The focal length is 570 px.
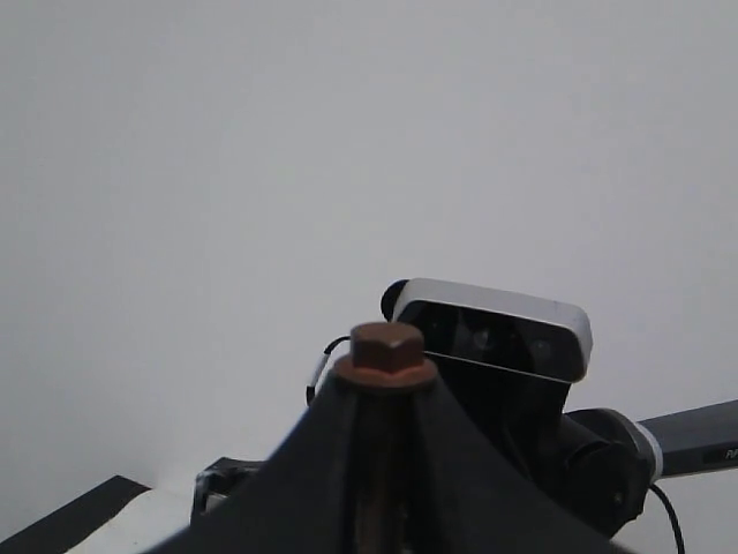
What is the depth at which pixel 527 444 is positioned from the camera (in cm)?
22.4

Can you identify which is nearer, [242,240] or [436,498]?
[436,498]

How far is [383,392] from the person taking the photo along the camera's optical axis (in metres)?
0.100

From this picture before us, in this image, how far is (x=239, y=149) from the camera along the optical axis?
608 millimetres

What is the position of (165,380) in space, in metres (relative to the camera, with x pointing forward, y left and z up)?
(0.691, 0.247, -0.154)

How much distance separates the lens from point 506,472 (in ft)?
0.261

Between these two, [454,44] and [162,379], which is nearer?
[454,44]

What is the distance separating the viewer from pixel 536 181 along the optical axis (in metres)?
0.537

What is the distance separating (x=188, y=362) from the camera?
2.227 feet

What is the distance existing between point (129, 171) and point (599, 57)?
497 millimetres

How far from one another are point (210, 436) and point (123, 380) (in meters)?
0.128

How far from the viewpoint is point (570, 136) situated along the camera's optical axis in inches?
20.50

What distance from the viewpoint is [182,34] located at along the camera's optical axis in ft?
1.956

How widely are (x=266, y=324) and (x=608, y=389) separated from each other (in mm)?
361

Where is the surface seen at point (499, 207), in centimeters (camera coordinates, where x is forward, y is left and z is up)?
(55.1, -12.6, 4.4)

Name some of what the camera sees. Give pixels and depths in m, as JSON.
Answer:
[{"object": "rusty bolt", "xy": [389, 347], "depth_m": 0.104}]

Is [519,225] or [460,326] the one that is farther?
[519,225]

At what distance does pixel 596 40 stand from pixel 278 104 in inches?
12.02
